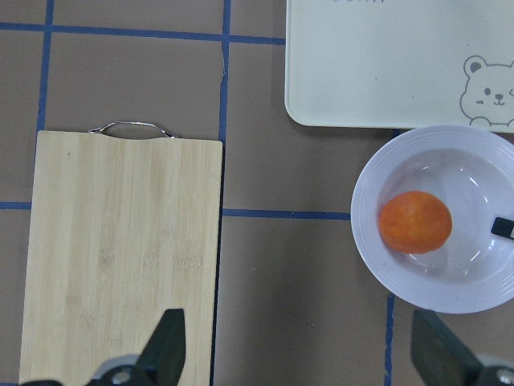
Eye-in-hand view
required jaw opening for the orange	92 mm
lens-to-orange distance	470 mm
